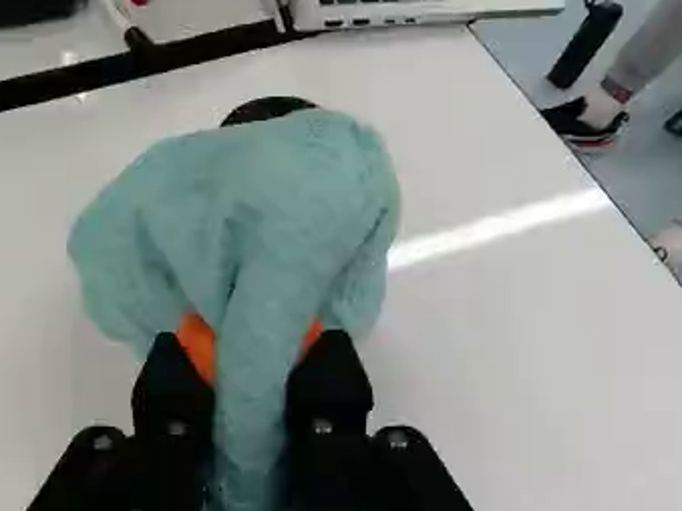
nearer to lens (the surface at (17, 17) / the surface at (602, 143)) - The surface at (17, 17)
nearer to lens (the surface at (359, 19) / the surface at (11, 355)) - The surface at (11, 355)
nearer to lens (the surface at (280, 296) / the surface at (554, 45)) - The surface at (280, 296)
the surface at (292, 174) range from camera - 131 millimeters
estimated 3D distance, the surface at (602, 143) to the surface at (359, 19) - 1242 millimeters
distance from the surface at (554, 45) to the surface at (11, 355) - 1779 millimeters
